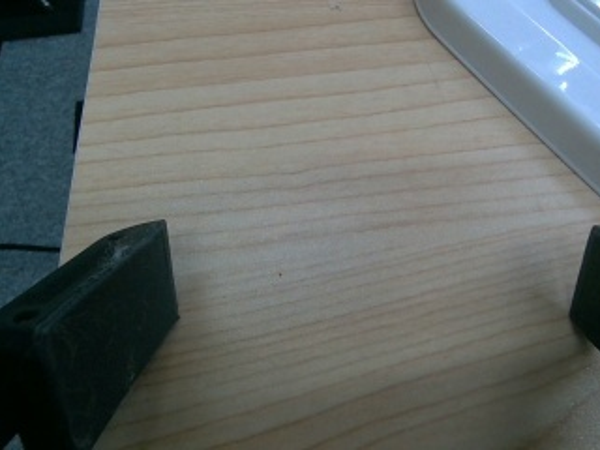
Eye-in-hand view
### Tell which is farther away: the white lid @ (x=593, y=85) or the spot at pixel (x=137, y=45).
The spot at pixel (x=137, y=45) lies farther out.

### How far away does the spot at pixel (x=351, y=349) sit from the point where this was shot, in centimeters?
Roughly 9.2 cm from the viewpoint.

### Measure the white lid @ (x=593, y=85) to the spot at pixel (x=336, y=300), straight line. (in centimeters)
9.2 cm or so.

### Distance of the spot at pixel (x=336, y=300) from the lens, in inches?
Roughly 3.8 in from the viewpoint.

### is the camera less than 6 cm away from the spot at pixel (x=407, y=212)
No.

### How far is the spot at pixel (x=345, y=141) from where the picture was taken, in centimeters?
Roughly 11.6 cm from the viewpoint.

